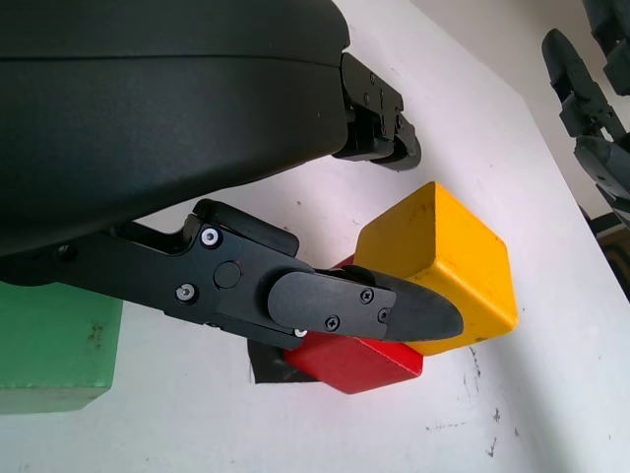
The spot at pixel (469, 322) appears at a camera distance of 137 mm.
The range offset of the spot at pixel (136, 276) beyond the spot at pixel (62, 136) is 27 mm.
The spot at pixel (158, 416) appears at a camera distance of 135 mm.
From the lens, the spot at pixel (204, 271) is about 79 mm away.
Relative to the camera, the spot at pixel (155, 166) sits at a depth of 53 mm.
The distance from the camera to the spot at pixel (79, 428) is 122 mm.
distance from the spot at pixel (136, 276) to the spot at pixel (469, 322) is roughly 112 mm
